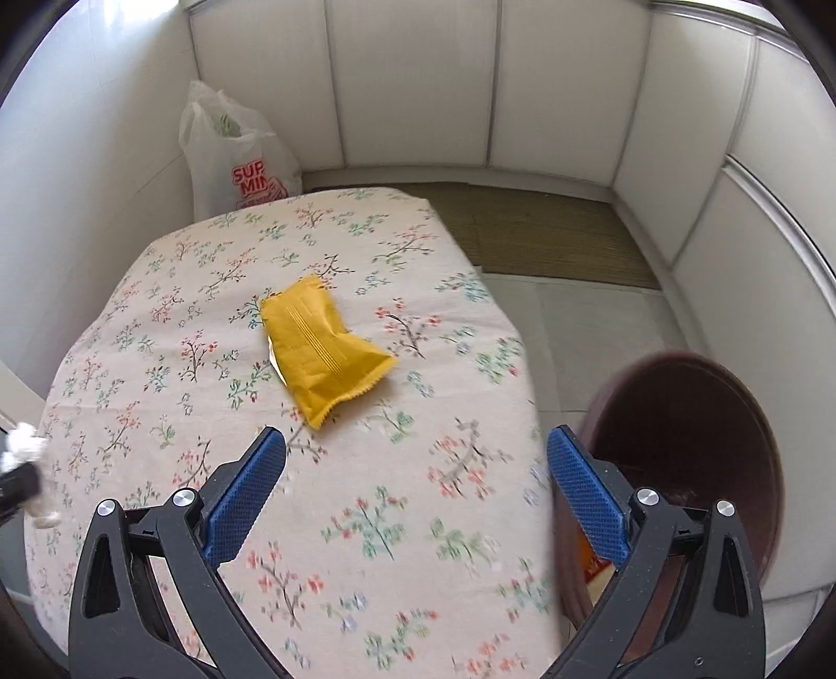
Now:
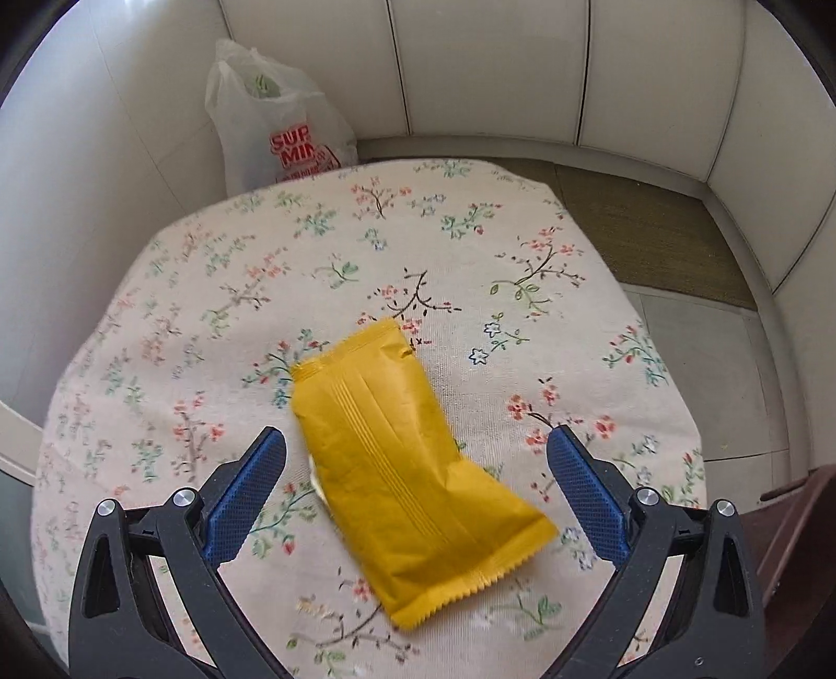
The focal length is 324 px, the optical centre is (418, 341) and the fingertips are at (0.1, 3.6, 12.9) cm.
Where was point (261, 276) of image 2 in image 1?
[239, 264]
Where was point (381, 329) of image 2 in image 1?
[309, 279]
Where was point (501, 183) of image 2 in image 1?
[392, 201]
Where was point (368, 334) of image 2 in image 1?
[302, 282]
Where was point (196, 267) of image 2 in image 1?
[190, 263]
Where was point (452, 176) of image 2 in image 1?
[360, 199]
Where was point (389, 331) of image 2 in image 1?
[313, 279]
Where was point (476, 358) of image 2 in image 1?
[360, 292]
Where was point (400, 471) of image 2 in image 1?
[313, 331]
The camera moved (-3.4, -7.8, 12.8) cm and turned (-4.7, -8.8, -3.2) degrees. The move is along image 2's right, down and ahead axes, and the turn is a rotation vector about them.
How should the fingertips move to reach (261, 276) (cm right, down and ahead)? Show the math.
Match in image 1: (239, 264)
Lens distortion: too large to triangulate
Depth by eye ≈ 21.3 cm
Right of the camera ≈ -11.5 cm
Down from the camera ≈ -4.7 cm
Offset = (right, down, depth) - fingertips = (-11.5, -4.7, 21.3) - (0.1, 3.6, 12.9) = (-11.6, -8.3, 8.4) cm
Is that point where the fingertips would close? no
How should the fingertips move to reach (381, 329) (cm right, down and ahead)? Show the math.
Match in image 1: (309, 279)
Lens distortion: too large to triangulate
Depth by eye ≈ 15.2 cm
Right of the camera = (x - centre x) * depth / focal length = (381 - 418) * 15.2 / 324 = -1.7 cm
Down from the camera = (y - centre y) * depth / focal length = (329 - 341) * 15.2 / 324 = -0.6 cm
Offset = (right, down, depth) - fingertips = (-1.7, -0.6, 15.2) - (0.1, 3.6, 12.9) = (-1.8, -4.2, 2.3) cm
Is that point where the fingertips would close? no
